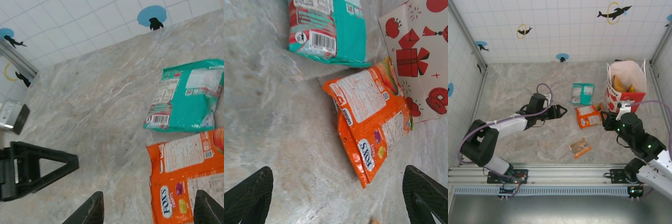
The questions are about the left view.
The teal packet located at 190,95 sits 12 in from the gripper's fingertips.
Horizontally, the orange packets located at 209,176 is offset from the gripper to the right.
